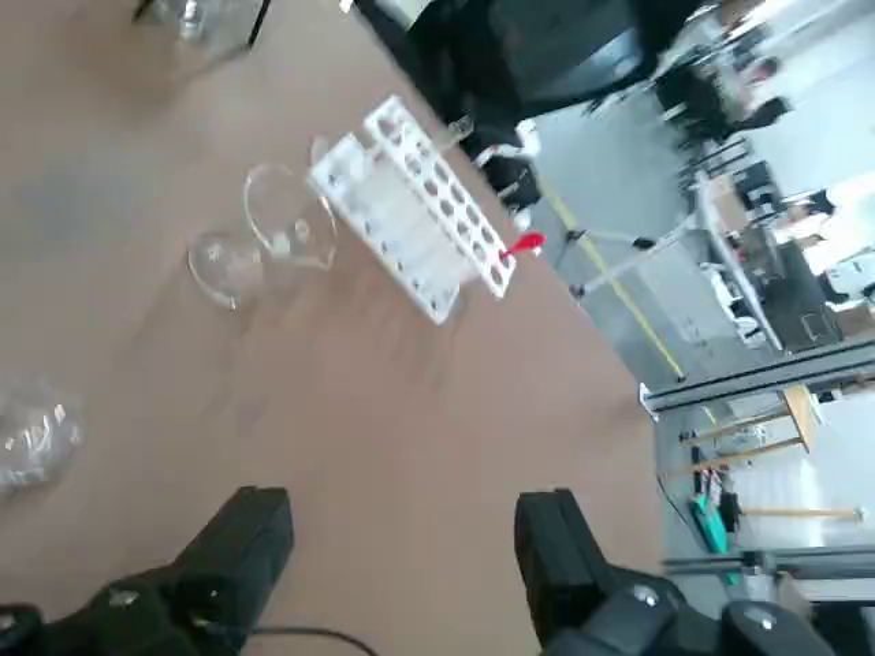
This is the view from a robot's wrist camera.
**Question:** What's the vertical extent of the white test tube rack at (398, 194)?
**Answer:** 0.100m.

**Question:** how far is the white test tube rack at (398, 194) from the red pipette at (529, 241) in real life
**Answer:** 0.149m.

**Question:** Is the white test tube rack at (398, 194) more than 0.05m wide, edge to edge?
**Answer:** Yes.

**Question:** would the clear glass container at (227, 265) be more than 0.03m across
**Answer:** Yes.

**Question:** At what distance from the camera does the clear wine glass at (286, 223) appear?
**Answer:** 0.501m.

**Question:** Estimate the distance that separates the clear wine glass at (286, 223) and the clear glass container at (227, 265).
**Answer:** 0.086m.

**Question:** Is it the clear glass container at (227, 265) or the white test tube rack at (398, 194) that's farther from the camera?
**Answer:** The white test tube rack.

